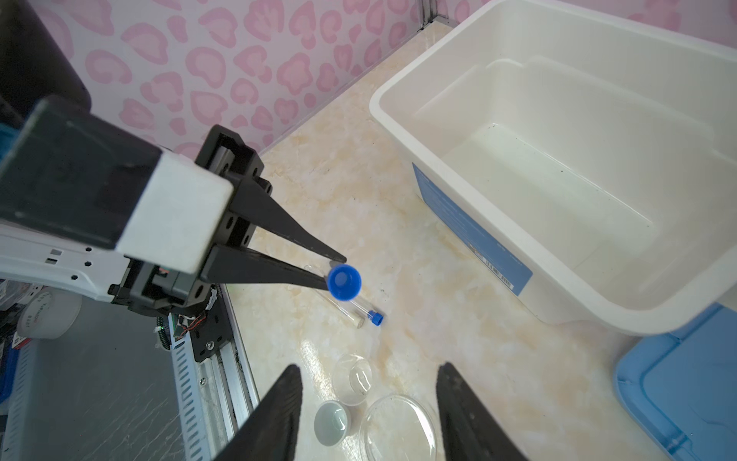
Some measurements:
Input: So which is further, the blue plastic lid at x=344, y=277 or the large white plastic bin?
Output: The large white plastic bin.
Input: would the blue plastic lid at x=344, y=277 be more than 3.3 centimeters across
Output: No.
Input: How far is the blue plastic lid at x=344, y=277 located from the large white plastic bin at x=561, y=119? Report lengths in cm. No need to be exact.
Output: Approx. 39 centimeters.
